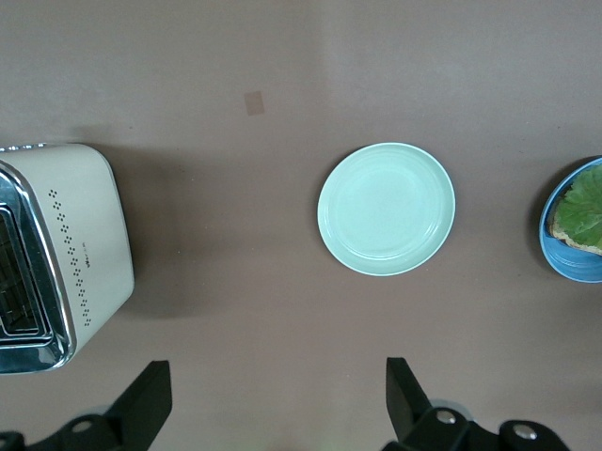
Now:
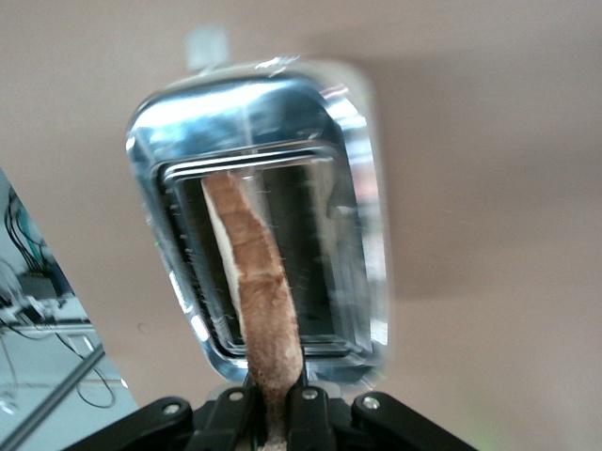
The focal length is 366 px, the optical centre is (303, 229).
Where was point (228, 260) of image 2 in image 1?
out of view
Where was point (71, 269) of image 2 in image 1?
out of view
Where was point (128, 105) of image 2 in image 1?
out of view
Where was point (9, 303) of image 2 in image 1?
out of view
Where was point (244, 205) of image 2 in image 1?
out of view
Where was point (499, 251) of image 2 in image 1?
[218, 282]
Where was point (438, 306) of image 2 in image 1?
[185, 324]
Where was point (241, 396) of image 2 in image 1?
on the gripper
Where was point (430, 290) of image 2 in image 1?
[177, 312]
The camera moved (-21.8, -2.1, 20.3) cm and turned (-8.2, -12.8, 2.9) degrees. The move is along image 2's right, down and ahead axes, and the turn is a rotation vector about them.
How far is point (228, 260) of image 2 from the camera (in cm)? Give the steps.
Same point in image 1: out of view, so can't triangulate
Depth ≈ 16.2 cm
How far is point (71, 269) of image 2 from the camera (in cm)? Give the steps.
Same point in image 1: out of view, so can't triangulate
Depth ≈ 52.9 cm
